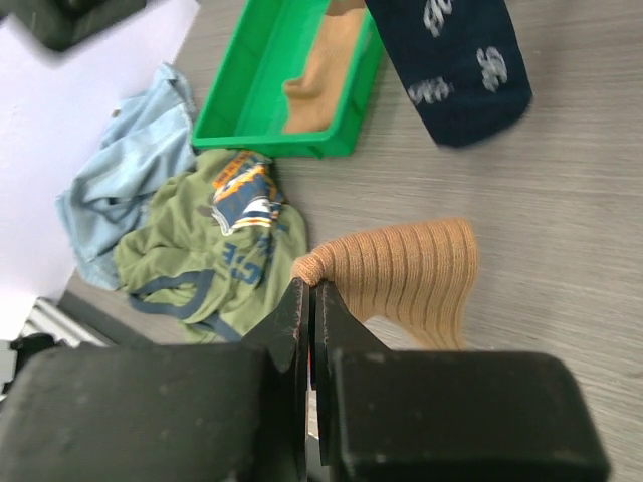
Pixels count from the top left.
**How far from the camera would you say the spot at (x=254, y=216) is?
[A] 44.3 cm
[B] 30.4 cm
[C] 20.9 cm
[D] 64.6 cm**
A

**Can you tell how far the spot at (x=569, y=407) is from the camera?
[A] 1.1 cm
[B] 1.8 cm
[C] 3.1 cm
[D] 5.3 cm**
C

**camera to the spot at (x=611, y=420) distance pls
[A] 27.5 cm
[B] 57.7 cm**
A

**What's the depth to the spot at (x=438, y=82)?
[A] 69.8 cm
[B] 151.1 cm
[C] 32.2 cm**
C

